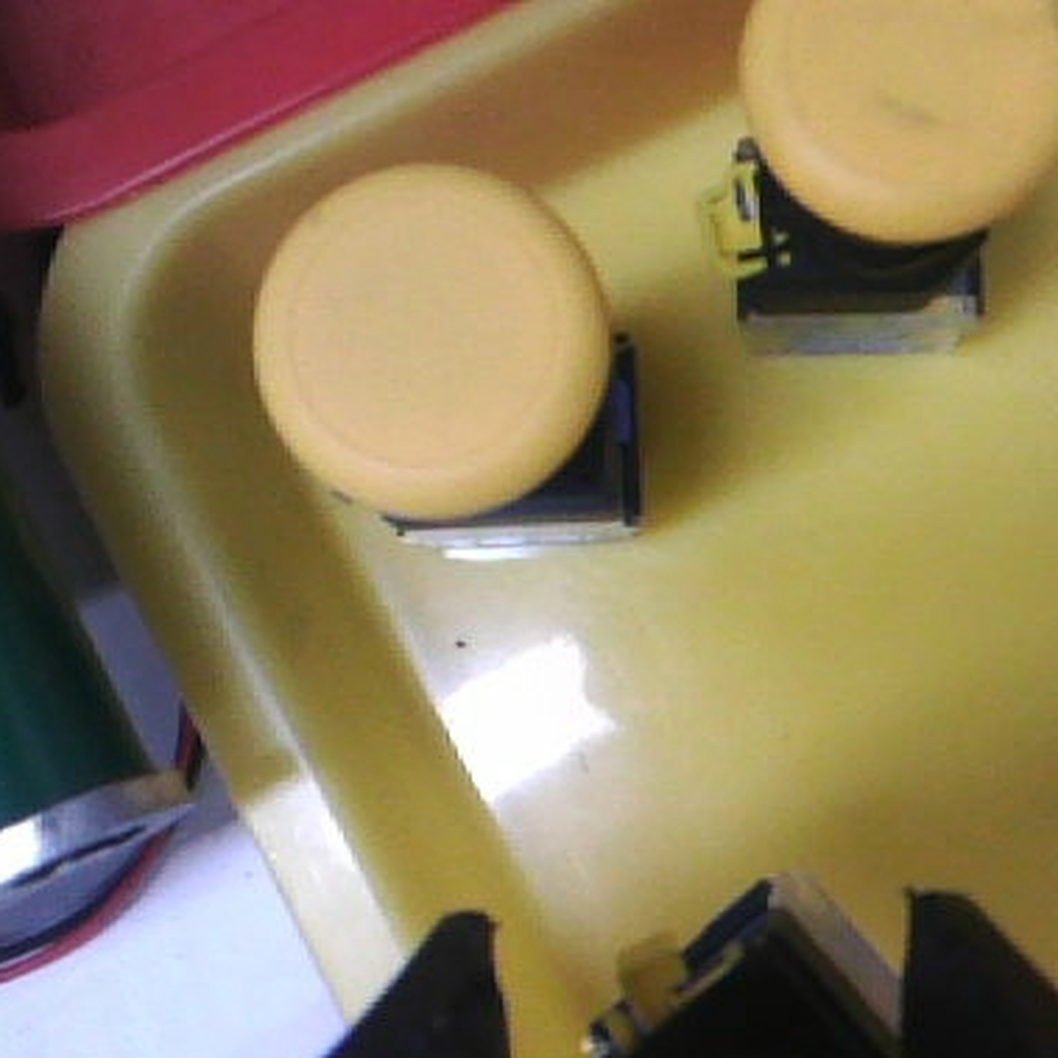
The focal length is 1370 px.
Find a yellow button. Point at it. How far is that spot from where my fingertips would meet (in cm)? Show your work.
Where the fingertips would meet: at (727, 1015), depth: about 11.7 cm
Yellow button: at (431, 314), depth: about 14.7 cm
Forward = object depth - fingertip depth = 14.7 - 11.7 = 3.0 cm
Right of the fingertips: about -3.1 cm
Down from the fingertips: about -6.6 cm
Total distance = sqrt(forward^2 + right^2 + down^2) = sqrt(3.0^2 + (-3.1)^2 + (-6.6)^2) = 7.9 cm
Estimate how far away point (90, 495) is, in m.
0.190
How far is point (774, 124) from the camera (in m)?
0.154
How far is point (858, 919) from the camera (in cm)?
21.9
